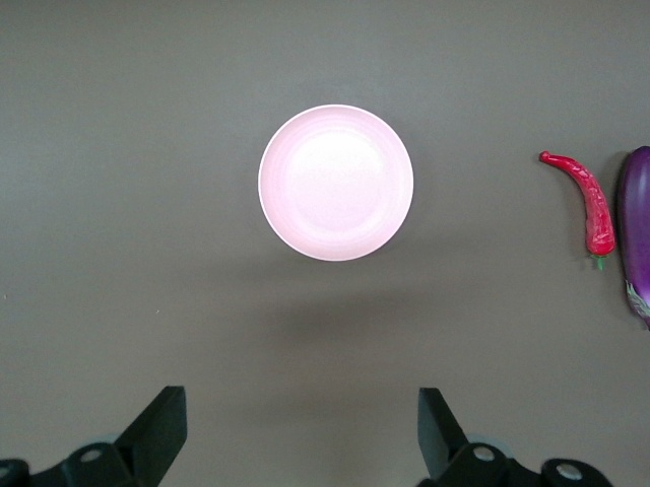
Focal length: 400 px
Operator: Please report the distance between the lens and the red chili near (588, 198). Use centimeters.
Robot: 50.8 cm
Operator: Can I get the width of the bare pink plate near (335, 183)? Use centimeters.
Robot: 19.6 cm
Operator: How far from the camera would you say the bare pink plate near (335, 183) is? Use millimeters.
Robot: 515 mm
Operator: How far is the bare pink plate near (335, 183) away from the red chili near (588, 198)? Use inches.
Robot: 13.0 in
